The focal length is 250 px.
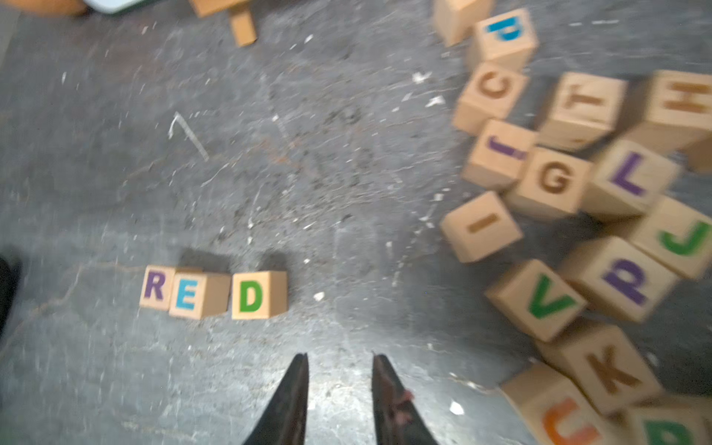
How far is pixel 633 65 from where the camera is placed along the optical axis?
16.7cm

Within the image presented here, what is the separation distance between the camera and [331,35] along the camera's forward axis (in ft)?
0.748

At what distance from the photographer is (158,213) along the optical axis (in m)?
0.246

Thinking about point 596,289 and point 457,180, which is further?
point 457,180

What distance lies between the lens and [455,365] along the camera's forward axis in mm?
165

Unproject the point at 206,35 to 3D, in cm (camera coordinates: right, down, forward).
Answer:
(-14.5, -18.7, 26.6)

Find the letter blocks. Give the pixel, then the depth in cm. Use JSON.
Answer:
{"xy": [214, 292], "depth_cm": 19.7}

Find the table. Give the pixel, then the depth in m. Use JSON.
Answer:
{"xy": [115, 174], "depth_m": 0.268}

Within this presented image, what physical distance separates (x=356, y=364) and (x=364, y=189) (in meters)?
0.122

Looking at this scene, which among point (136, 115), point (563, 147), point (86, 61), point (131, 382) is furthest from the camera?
point (86, 61)

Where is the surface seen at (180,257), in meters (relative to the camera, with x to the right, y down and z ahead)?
(-0.151, 0.030, 0.232)

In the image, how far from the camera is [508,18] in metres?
0.162

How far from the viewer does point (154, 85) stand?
27.4cm

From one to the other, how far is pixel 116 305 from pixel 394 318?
0.263 meters

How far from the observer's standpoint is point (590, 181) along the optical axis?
0.456ft

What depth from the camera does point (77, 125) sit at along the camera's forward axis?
29.7 centimetres

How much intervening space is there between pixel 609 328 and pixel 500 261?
5.7cm

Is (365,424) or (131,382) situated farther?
(131,382)

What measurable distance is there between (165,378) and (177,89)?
26.3 cm
